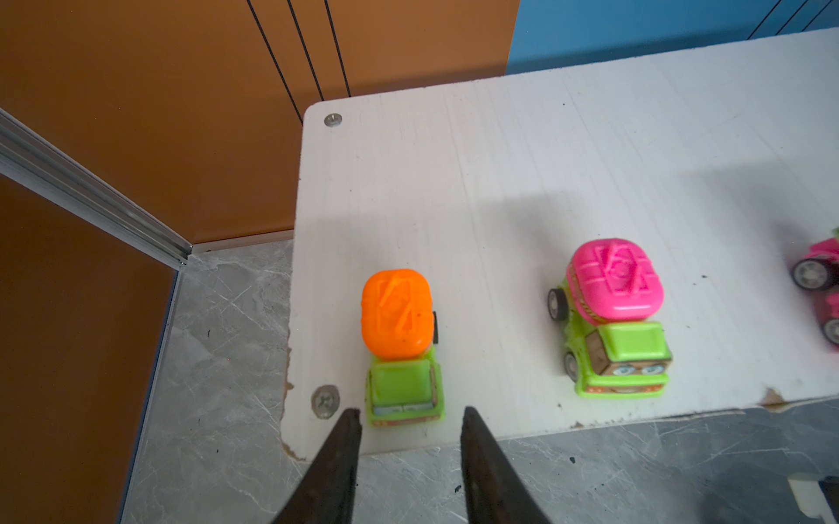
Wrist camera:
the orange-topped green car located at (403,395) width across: 0.9 inches
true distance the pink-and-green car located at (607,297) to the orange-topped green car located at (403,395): 3.0 inches
